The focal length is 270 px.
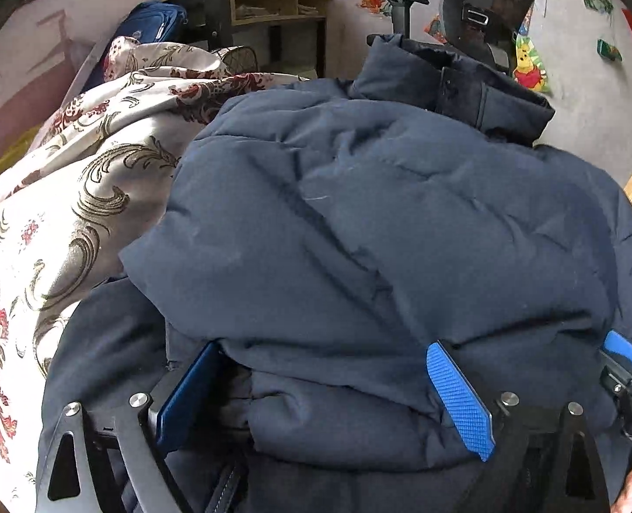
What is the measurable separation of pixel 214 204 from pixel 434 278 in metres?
0.10

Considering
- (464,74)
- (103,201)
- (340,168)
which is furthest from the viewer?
(464,74)

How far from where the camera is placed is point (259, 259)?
4.05 inches

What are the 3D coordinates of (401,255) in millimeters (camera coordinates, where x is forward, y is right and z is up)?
(103, 34, 1)

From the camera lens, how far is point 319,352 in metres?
0.10

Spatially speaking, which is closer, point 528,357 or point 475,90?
point 528,357

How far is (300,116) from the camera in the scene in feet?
0.47

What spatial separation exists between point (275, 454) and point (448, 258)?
10.2cm

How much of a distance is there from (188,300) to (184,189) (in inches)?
2.42

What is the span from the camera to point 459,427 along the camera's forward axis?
66 mm

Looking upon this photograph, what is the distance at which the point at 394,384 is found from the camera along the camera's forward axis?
90 millimetres

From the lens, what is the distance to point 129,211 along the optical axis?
0.541 feet

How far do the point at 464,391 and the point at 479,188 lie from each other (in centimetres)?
9.2

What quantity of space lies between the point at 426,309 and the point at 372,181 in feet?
0.20

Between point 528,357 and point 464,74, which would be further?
point 464,74

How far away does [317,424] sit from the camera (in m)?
0.08

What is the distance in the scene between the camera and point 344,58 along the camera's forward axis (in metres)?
1.30

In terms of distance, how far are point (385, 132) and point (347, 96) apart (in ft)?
0.46

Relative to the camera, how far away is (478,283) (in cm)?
9.3

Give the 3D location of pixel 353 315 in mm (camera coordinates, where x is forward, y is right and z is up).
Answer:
(98, 14, -22)

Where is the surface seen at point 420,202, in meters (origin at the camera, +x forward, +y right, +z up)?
(0.108, 0.045, 0.024)

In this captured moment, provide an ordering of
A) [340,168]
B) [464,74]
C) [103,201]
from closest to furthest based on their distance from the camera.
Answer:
[340,168]
[103,201]
[464,74]

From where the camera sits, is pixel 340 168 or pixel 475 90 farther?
pixel 475 90
